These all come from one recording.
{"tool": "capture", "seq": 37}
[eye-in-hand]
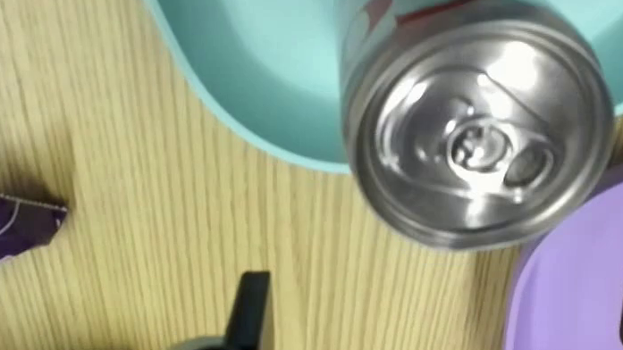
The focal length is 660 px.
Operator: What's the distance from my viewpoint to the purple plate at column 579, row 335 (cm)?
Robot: 30.6 cm
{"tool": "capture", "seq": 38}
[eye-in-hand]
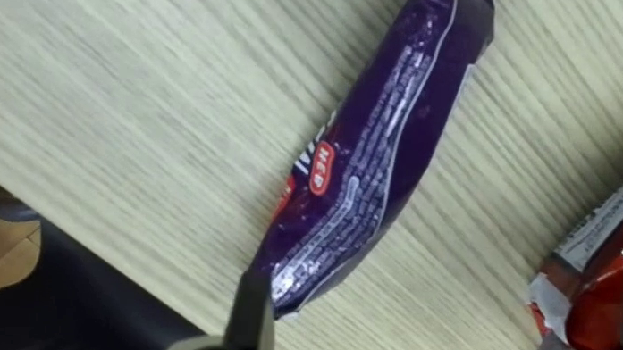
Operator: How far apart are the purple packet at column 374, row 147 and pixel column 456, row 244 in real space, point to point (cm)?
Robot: 7.5 cm
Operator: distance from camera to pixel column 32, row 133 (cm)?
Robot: 23.2 cm
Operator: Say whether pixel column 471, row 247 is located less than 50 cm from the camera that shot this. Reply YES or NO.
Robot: YES
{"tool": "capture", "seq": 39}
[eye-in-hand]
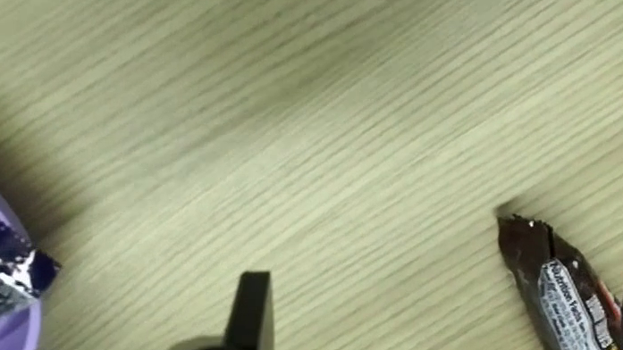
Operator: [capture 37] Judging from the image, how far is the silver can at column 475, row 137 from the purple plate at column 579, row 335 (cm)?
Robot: 21.4 cm
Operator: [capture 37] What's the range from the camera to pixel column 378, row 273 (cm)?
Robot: 29.2 cm
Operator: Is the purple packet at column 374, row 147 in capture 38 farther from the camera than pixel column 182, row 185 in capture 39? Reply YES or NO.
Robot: NO
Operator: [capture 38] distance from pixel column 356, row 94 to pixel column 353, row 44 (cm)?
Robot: 2.4 cm
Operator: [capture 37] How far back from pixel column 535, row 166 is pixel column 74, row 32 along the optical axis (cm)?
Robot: 10.7 cm
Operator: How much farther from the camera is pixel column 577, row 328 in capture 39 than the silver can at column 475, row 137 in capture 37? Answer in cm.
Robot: 12.5 cm
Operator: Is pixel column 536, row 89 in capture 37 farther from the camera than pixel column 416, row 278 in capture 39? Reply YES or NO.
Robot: NO
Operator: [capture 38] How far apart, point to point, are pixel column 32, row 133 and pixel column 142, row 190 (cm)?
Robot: 4.2 cm
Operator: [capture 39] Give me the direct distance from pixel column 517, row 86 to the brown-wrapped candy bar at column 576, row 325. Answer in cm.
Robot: 9.8 cm
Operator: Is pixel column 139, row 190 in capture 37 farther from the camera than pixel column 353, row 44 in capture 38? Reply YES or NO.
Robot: YES
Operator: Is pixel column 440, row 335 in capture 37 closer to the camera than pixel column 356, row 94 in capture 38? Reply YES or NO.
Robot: NO
